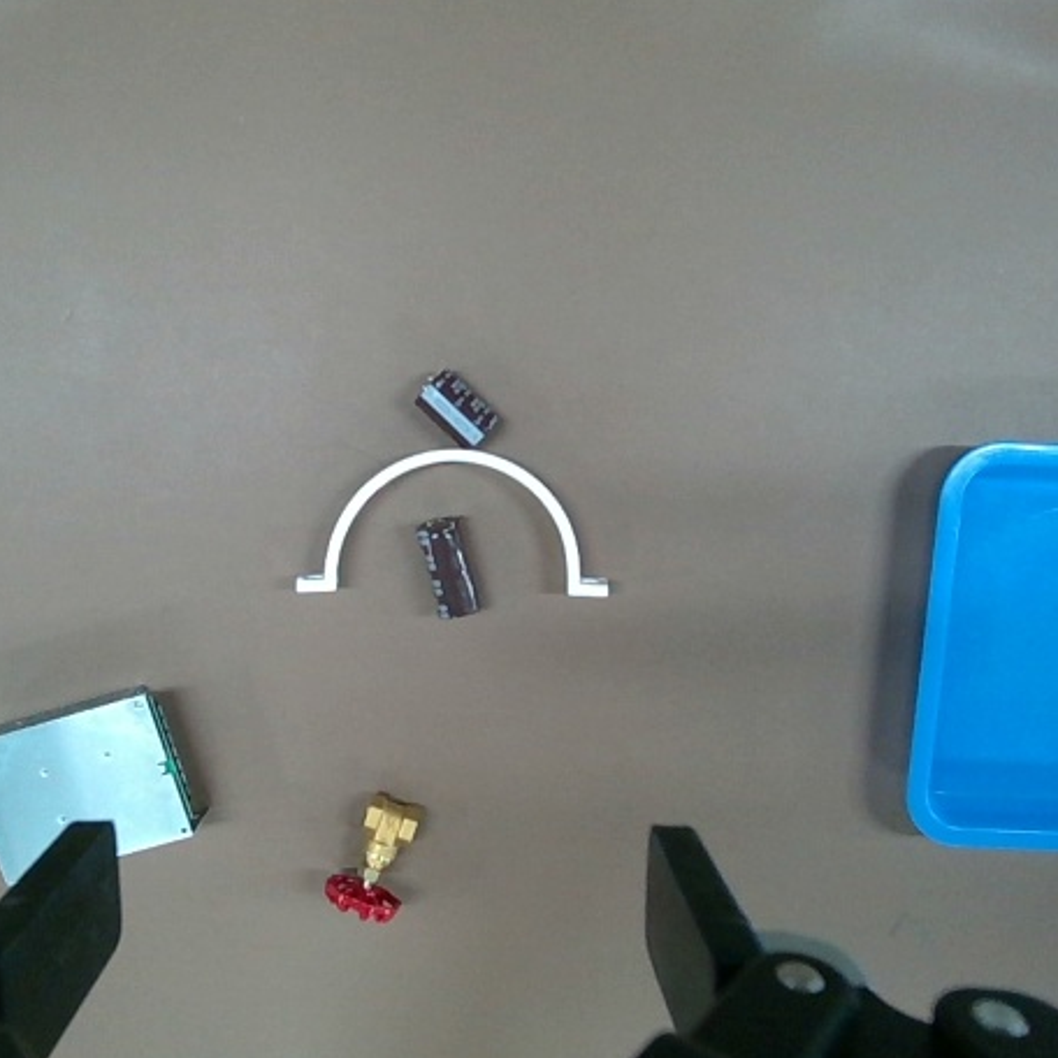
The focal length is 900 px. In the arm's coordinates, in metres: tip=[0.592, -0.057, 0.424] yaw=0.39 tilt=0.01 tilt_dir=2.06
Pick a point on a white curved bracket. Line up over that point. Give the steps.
White curved bracket: at (309, 583)
Going straight down, the gripper lands at: (425, 574)
Offset right in the image: about -0.073 m
Offset up in the image: about 0.000 m
Image right, in the arm's axes = (cos(yaw), sin(yaw)) = (cos(0.39), sin(0.39)) = (0.925, 0.380)
Image up, in the arm's axes = (-sin(yaw), cos(yaw)) = (-0.380, 0.925)
Move = offset right * image right + offset up * image up = -0.073 * (0.925, 0.380) + 0.000 * (-0.380, 0.925) = (-0.068, -0.028) m
Goal = tip + move = (0.592, -0.057) + (-0.068, -0.028) = (0.524, -0.085) m
Length of the move = sqrt((-0.068)^2 + (-0.028)^2) = 0.074 m
Lined up already (within 0.02 m)? 0.074 >= 0.02, so no
